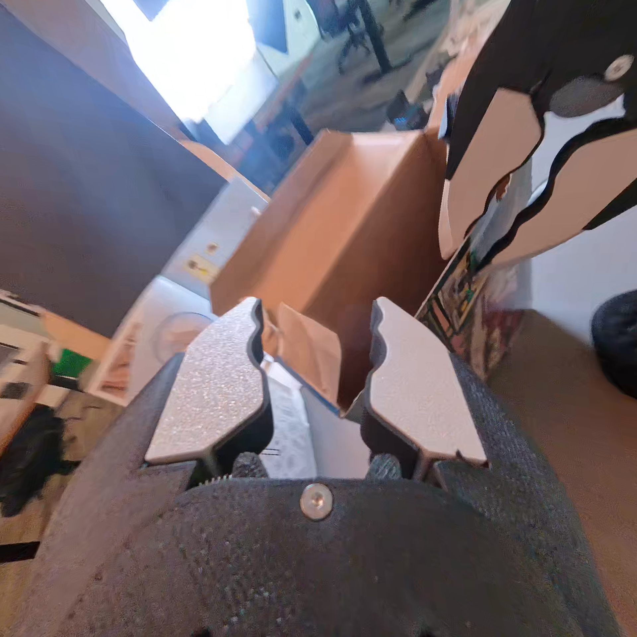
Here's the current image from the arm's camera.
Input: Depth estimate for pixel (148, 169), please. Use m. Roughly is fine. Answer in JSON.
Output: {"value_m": 0.37}
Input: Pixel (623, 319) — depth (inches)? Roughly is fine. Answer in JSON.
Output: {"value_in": 11}
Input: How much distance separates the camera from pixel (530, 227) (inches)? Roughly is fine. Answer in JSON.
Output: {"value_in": 6}
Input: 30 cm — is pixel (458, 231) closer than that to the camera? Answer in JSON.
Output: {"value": true}
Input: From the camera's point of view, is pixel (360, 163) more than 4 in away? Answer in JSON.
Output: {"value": true}
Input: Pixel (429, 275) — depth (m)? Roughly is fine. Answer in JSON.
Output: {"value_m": 0.28}
